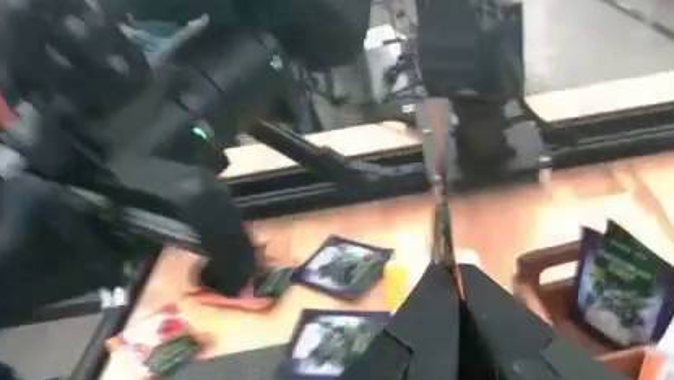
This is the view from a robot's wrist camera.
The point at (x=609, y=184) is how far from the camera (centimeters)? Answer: 49.4 centimetres
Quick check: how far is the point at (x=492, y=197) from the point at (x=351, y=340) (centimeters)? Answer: 21.7 centimetres
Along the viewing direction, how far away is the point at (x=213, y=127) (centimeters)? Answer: 25.0 centimetres
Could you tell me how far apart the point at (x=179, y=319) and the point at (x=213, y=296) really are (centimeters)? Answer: 3.4 centimetres
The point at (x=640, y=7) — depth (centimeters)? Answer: 338.3 centimetres
